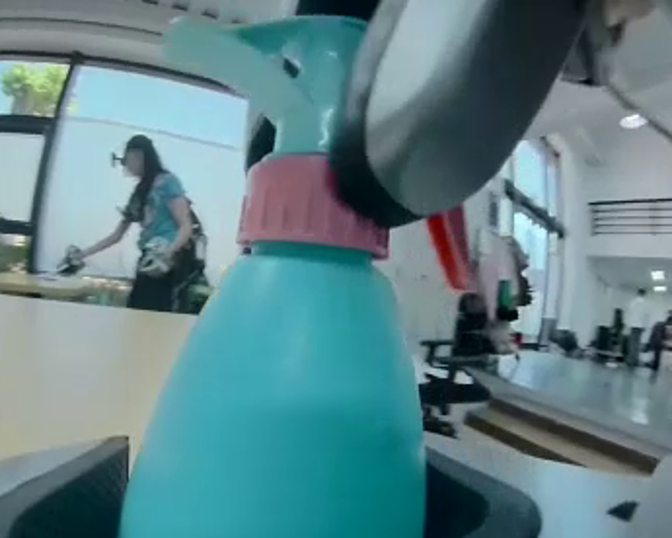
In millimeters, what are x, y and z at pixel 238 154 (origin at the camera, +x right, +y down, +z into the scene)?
(-795, -1000, 2361)

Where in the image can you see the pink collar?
[312, 211]

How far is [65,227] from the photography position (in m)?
1.599

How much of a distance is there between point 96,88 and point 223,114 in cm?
110.1

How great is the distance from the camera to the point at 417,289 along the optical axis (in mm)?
2381

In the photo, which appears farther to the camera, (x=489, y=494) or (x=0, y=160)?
(x=0, y=160)

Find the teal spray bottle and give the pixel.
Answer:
(271, 423)

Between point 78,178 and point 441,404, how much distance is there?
279.6 cm

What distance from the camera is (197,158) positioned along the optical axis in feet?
7.127

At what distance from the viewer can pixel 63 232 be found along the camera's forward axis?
5.219 ft

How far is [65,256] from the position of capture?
1.563 m

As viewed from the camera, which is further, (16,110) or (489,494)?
(16,110)

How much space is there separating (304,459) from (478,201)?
414.5 cm

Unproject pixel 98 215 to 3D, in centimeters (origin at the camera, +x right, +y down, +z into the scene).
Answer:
(-175.7, -45.4, 174.5)

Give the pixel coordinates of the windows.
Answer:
(18, 156)

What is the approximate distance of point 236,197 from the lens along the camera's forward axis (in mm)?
2354

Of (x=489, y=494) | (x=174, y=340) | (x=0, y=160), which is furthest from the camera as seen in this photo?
(x=0, y=160)

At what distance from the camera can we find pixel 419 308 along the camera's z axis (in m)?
2.393

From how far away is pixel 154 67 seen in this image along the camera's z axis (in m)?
1.900

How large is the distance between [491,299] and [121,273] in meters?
3.559
